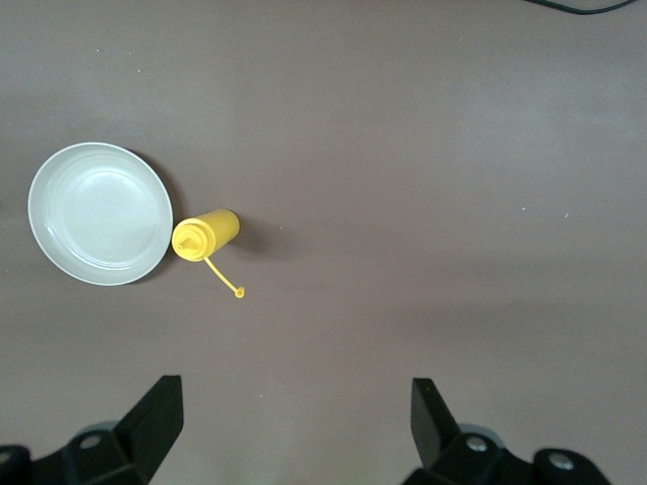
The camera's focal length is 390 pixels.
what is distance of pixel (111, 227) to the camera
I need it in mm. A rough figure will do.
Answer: 557 mm
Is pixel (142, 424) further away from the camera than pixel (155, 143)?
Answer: no
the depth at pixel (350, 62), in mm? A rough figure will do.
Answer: 524 mm
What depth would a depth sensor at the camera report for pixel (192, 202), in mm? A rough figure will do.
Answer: 557 mm
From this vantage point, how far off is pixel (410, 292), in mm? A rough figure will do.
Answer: 584 mm
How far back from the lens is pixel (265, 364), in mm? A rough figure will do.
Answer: 604 mm
